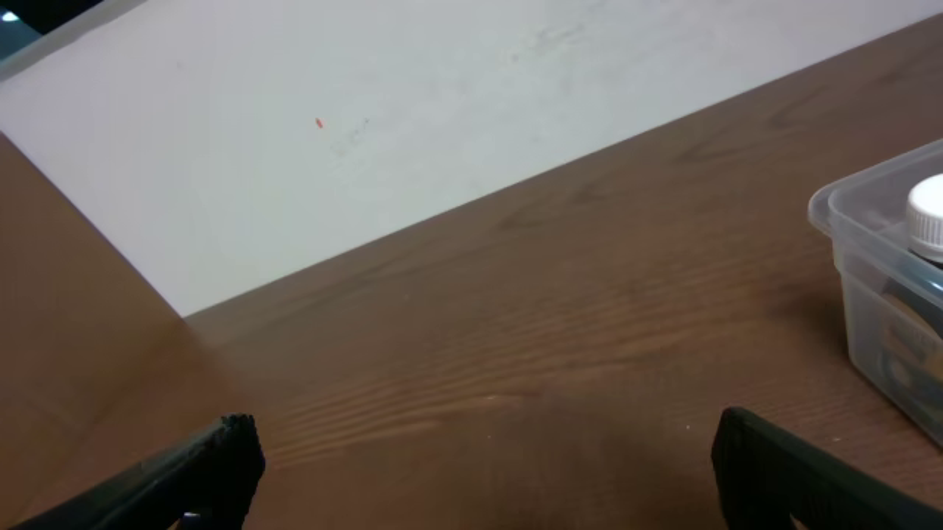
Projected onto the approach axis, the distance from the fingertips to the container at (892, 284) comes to 0.093 meters.
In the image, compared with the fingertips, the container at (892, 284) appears higher.
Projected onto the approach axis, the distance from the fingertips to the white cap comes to 0.087 meters.
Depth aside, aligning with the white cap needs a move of 0.156 meters to the right and 0.016 meters up.
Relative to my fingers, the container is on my right.
